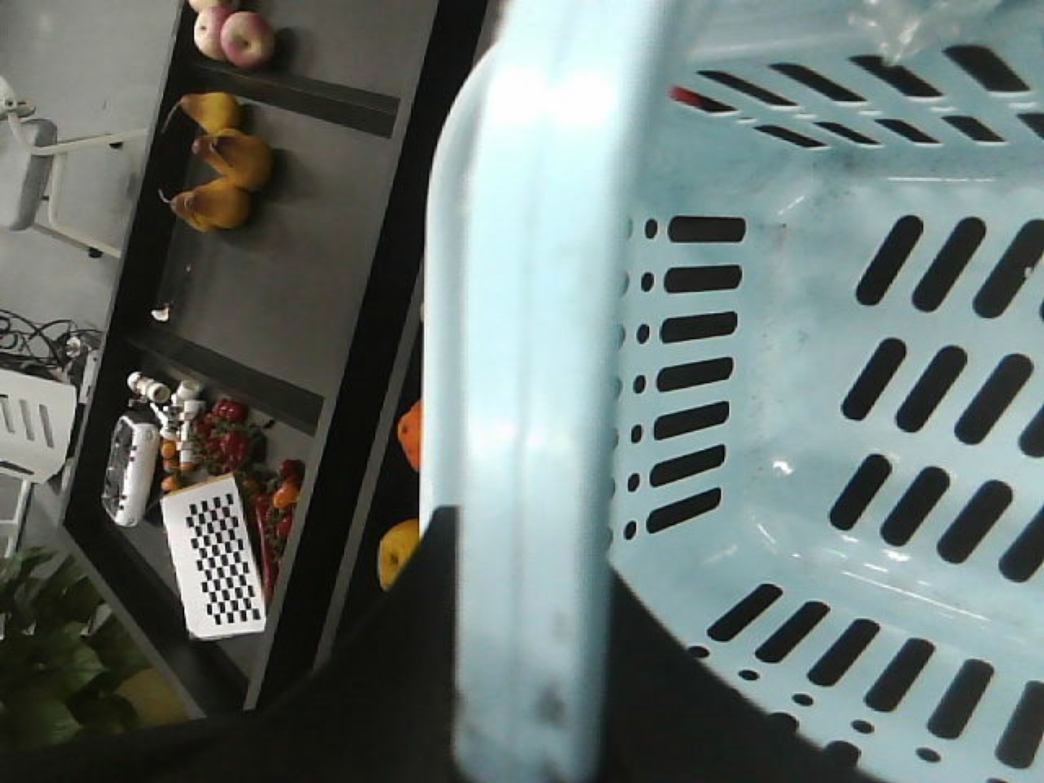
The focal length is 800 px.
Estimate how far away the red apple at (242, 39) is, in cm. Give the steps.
Real size ≈ 7.6 cm
Edge pixels: (221, 39), (274, 39)
Size in pixels = 274 - 221 = 53 px
Depth = focal length · real size / size in pixels = 800 · 7.6 / 53 = 114.7 cm
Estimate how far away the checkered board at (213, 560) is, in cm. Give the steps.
Real size ≈ 20.5 cm
Edge pixels: (197, 486), (230, 636)
Size in pixels = √((230 - 197)² + (636 - 486)²) = 154 px
Depth = focal length · real size / size in pixels = 800 · 20.5 / 154 = 106.5 cm
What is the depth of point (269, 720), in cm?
6.9
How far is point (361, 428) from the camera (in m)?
0.92
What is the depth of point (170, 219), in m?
1.39
